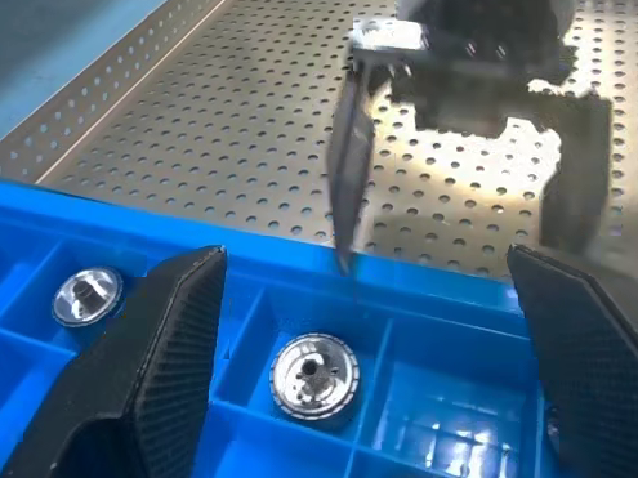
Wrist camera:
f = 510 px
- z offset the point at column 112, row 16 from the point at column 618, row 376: 43.9 cm
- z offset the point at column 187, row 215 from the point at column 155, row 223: 7.5 cm
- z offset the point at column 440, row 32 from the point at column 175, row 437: 9.3 cm
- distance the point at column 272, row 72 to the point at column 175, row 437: 37.3 cm
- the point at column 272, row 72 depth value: 40.7 cm
